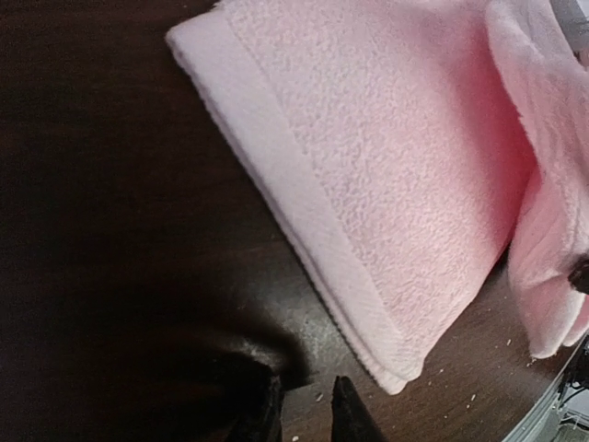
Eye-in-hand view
<question>Find the distance between the surface at (x=270, y=326) and the camera.</question>
<answer>From where the picture was taken, the surface at (x=270, y=326) is about 3.6 inches away.</answer>
<question>The surface at (x=148, y=266) vs the surface at (x=408, y=180): is the first one nearer the camera? Answer yes or no.</question>
<answer>Yes</answer>
<question>Kindly provide the distance between the surface at (x=282, y=96) and the surface at (x=270, y=326).</question>
<answer>Straight-line distance, the surface at (x=282, y=96) to the surface at (x=270, y=326): 2.7 inches.</answer>
<question>How much further from the lens than the surface at (x=55, y=241) is the surface at (x=446, y=74)?</question>
<answer>The additional distance from the camera to the surface at (x=446, y=74), beyond the surface at (x=55, y=241), is 2.1 inches.</answer>
<question>Estimate how far from the lens the surface at (x=196, y=16) is.</question>
<answer>As far as I can tell, the surface at (x=196, y=16) is 2.8 inches from the camera.</answer>
